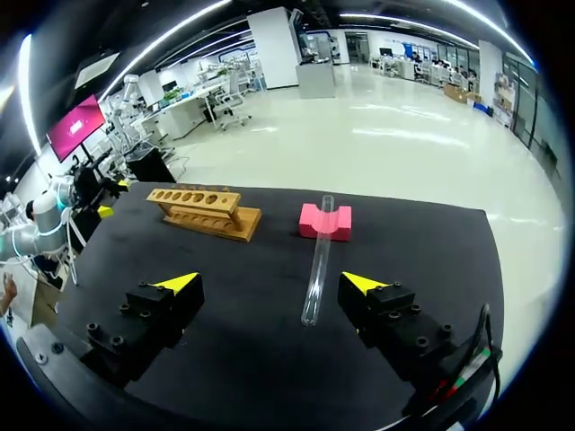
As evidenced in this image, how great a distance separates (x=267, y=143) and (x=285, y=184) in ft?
2.827

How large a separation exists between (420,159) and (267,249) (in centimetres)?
206.6

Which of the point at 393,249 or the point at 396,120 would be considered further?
the point at 396,120

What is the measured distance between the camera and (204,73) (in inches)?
137.40

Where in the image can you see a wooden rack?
(202, 209)

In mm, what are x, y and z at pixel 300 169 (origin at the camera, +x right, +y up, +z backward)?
(233, 378, -1769)

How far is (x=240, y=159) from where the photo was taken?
211.2 centimetres

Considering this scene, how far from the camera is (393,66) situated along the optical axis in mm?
3767

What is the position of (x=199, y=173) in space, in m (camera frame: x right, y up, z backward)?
(-0.911, 0.419, -2.102)

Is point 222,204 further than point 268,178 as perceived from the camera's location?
No

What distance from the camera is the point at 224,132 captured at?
2.860 m

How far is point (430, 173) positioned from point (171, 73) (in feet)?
24.715

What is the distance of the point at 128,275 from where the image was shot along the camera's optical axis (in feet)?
1.035

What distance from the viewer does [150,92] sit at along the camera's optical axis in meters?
4.460

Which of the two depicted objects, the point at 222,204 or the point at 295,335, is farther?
the point at 222,204

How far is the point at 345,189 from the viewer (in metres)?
1.472

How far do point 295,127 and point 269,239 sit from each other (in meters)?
2.405

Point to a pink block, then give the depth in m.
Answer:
[341, 224], 0.267 m

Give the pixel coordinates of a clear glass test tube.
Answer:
(319, 264)

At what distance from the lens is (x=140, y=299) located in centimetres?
6.4
